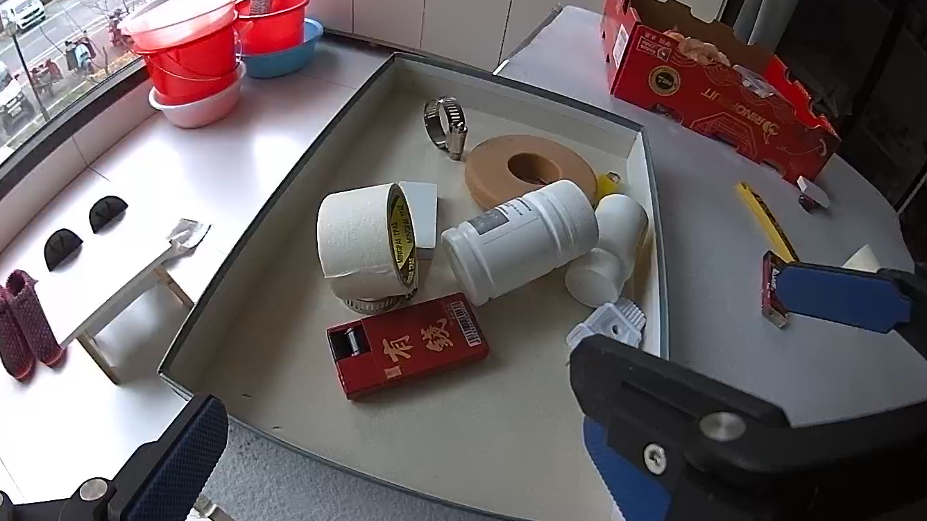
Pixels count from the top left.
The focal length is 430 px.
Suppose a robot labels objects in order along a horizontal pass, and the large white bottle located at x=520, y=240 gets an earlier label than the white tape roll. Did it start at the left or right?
right
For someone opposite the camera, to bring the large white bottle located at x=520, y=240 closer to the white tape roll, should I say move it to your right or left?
right
